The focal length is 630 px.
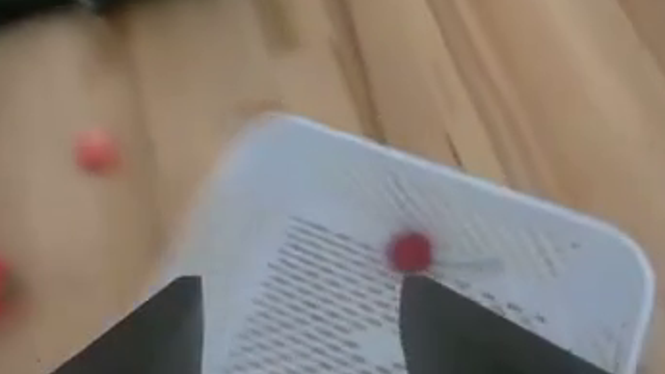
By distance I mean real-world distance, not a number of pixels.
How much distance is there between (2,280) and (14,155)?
0.104 meters

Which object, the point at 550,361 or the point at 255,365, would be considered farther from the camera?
the point at 255,365

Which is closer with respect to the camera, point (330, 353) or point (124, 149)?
point (330, 353)

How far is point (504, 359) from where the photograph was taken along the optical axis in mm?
77

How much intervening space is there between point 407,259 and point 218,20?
0.223 meters

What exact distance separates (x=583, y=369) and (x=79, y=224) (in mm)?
369

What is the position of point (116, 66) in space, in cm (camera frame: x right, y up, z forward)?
(-15.7, 8.8, 43.8)

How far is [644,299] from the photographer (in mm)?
267

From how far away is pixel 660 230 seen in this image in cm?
36.3

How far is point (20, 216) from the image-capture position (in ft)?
1.296

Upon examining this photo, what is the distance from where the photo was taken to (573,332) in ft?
1.116

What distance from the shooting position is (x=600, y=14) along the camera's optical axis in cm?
42.1

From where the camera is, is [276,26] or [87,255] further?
[276,26]

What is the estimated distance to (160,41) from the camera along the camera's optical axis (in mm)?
444

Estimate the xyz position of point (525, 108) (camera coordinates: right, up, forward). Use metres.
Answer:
(0.115, 0.047, 0.399)

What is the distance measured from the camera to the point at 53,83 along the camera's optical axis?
1.434 feet

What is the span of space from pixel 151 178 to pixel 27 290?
0.105 m

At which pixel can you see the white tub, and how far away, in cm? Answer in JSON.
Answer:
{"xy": [546, 292], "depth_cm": 34.8}
